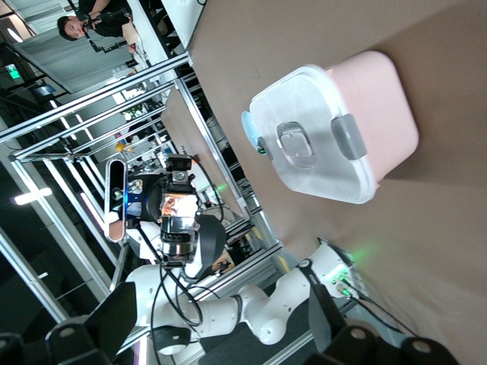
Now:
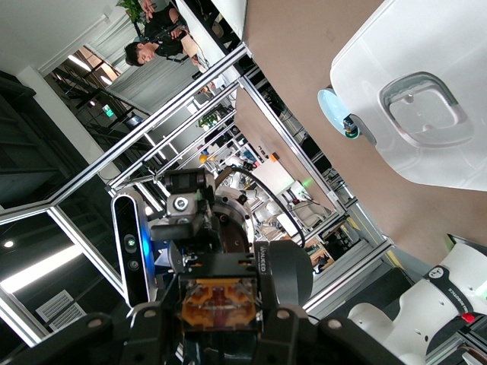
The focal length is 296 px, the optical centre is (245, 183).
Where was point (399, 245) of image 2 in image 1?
[287, 247]
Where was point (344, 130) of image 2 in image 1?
[257, 146]
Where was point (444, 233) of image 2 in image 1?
[315, 237]
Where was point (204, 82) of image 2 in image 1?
[141, 79]
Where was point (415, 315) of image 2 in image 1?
[285, 292]
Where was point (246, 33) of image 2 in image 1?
[191, 45]
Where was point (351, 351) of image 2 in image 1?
on the gripper
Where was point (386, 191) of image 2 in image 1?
[282, 200]
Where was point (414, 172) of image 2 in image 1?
[292, 183]
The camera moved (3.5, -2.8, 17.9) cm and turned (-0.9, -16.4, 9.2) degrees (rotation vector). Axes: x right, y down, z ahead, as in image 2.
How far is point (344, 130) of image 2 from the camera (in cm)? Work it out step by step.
Match in image 1: (257, 146)
Lens distortion: small
With the camera's turn undone = (257, 146) rotated by (0.9, 16.4, -9.2) degrees = (338, 131)
Disparity in x = 338 - 344 = -6 px, too small to triangulate
Depth by eye ≈ 93.1 cm
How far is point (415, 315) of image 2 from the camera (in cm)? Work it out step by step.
Match in image 1: (285, 292)
Lens distortion: small
With the camera's turn undone = (285, 292) rotated by (0.9, 16.4, -9.2) degrees = (395, 281)
Disparity in y = 281 - 315 = -34 px
Pixels from centre = 281 - 183 = 98 px
Depth = (focal length * move down - pixels from centre * move ahead) / disparity = (296 * (-2.8) - 98 * 17.9) / (-34) = (-828.8 - 1754.2) / (-34) = -2583 / (-34) = 76.0 cm
